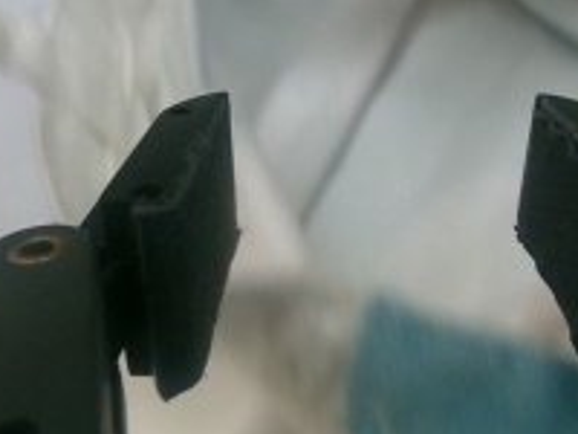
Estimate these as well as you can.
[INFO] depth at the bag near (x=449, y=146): 22.3cm.
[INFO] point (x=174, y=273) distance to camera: 8.3cm.
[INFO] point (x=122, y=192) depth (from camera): 8.5cm.
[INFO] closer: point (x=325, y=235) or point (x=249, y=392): Point (x=249, y=392).
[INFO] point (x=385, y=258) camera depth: 20.6cm.
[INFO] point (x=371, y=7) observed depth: 24.6cm.
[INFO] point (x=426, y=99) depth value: 23.3cm.
